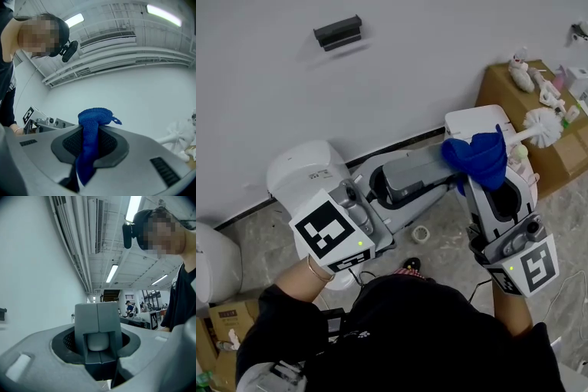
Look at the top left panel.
the blue knitted cloth at (94, 118)-the point at (129, 111) closer to camera:
blue knitted cloth at (94, 118)
the point at (82, 87)-the point at (120, 87) closer to camera:
point at (120, 87)
the point at (115, 56)-the point at (46, 78) closer to camera:
point at (115, 56)
sensor-to-point at (66, 82) distance (feet):
5.7
